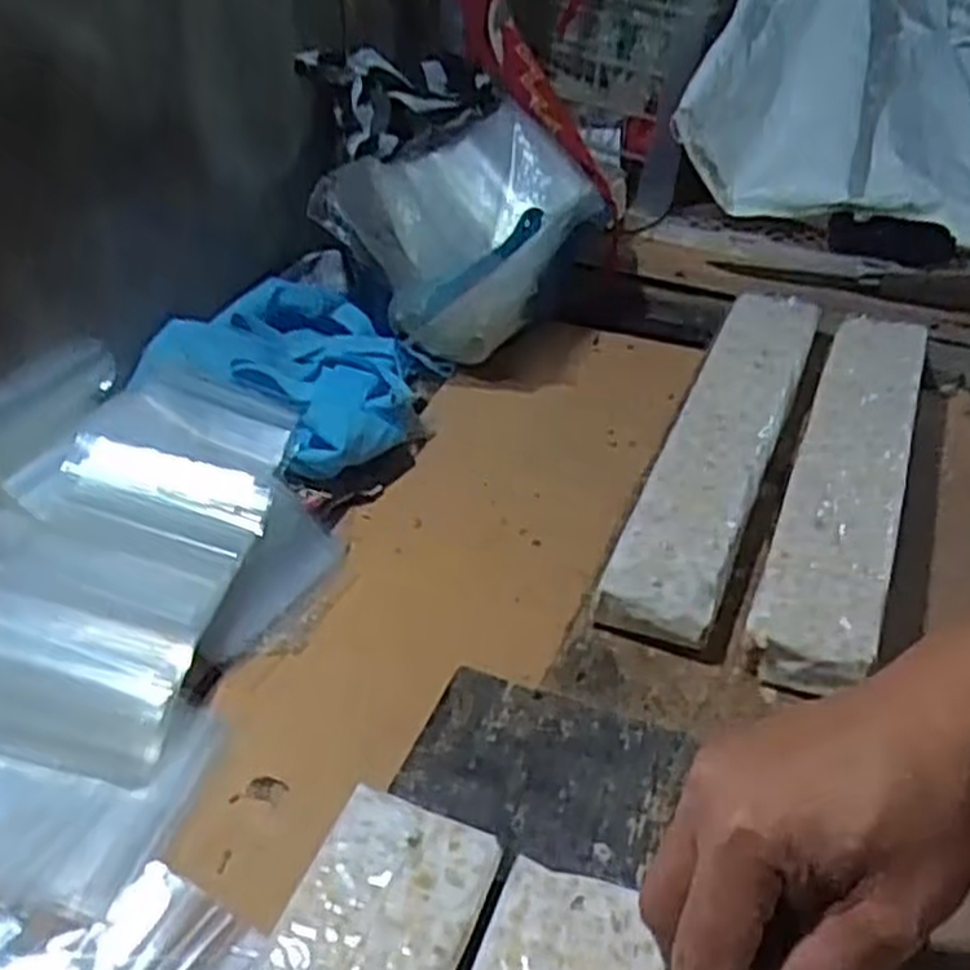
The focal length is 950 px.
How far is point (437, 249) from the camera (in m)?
0.74
